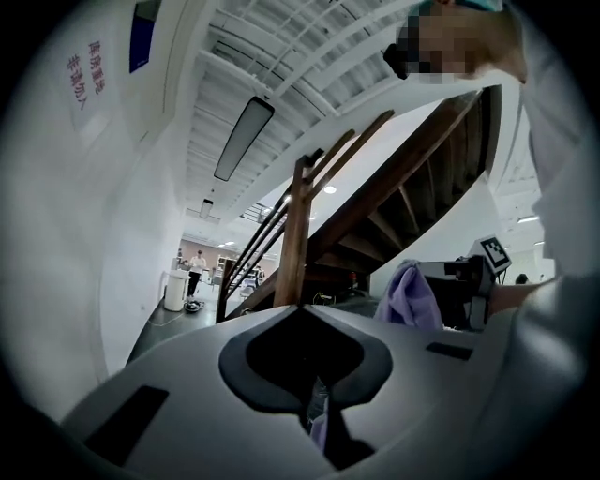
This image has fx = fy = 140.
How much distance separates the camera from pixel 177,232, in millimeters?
2978 mm.
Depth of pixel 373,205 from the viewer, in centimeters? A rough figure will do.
80 cm.
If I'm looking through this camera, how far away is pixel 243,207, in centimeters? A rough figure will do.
275 cm.
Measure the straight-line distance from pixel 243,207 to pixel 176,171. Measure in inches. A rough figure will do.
57 in.
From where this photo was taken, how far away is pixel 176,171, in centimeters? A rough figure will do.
141 cm.
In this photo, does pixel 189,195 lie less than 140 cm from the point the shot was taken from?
No.
